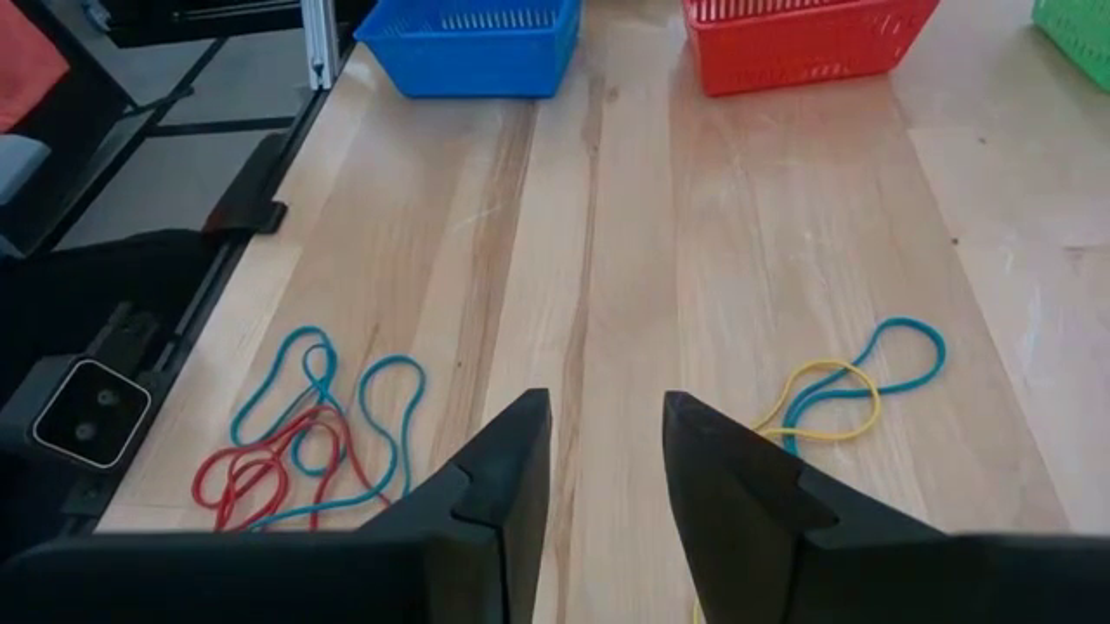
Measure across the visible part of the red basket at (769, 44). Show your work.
Real span: about 13.5 cm
Edges: (692, 47), (907, 47)
Span in the image = 907 - 692 = 215 px
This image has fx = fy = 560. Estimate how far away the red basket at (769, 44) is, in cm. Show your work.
Distance = focal length * real span / span in the image = 560 * 13.5 / 215 = 35.2 cm
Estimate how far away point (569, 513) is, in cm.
23.9
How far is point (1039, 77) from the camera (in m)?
0.346
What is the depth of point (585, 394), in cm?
27.0
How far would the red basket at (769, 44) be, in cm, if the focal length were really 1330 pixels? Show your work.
Distance = focal length * real span / span in the image = 1330 * 13.5 / 215 = 83.5 cm
